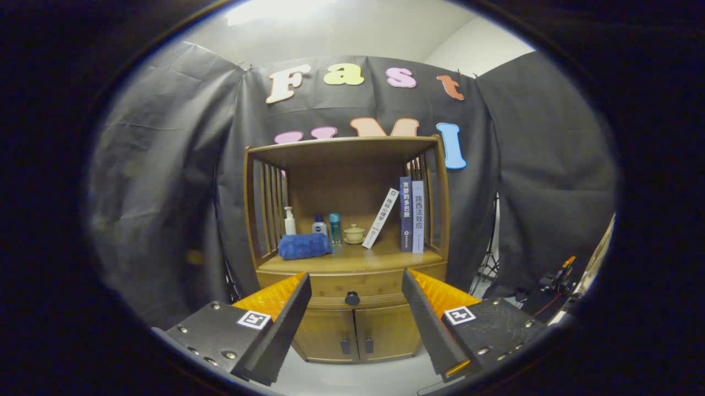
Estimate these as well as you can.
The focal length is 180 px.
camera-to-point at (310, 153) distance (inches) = 21.0
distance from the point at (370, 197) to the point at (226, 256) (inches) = 31.1
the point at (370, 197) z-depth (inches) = 32.0
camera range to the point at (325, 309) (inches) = 17.5
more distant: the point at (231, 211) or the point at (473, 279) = point at (473, 279)
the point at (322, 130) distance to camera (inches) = 32.7
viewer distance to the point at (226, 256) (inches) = 27.2
